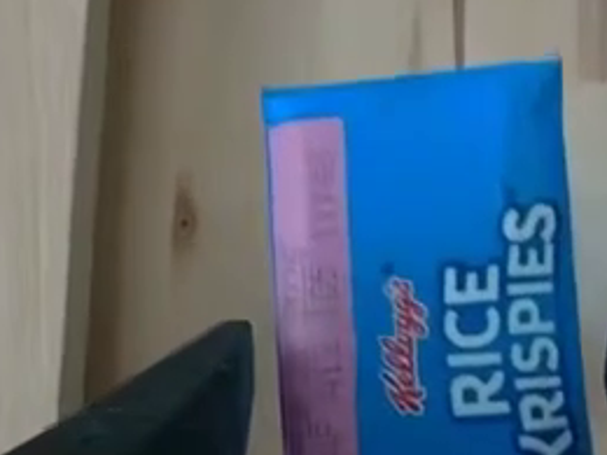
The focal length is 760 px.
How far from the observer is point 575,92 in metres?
0.215

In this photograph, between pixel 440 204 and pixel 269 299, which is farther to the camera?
pixel 269 299

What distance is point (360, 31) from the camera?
0.759 ft

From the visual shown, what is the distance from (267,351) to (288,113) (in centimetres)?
13.5

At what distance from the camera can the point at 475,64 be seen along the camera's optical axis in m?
0.222

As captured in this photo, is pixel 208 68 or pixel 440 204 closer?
pixel 440 204

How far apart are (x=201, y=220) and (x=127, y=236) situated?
0.96 inches

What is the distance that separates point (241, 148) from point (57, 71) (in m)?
0.058

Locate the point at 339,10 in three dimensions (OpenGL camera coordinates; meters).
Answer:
(0.012, 0.067, -0.234)

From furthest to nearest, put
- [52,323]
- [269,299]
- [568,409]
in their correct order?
[269,299]
[52,323]
[568,409]

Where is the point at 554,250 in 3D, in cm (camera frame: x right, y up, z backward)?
(3.1, -0.3, -9.2)

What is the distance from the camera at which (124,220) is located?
0.788 feet

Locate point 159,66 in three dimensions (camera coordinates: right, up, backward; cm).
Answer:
(-4.5, 5.1, -24.4)

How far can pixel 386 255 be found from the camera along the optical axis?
96 mm

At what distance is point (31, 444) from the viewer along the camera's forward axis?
0.234 ft

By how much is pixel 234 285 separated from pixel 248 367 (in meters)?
0.128

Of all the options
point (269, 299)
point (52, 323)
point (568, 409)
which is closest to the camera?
point (568, 409)

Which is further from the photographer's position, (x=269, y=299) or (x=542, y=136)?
(x=269, y=299)

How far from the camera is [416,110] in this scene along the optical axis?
99 mm

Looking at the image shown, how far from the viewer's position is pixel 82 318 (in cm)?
19.9

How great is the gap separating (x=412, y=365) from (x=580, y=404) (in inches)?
0.82

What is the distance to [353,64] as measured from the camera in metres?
0.231

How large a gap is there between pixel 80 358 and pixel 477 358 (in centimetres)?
13.3
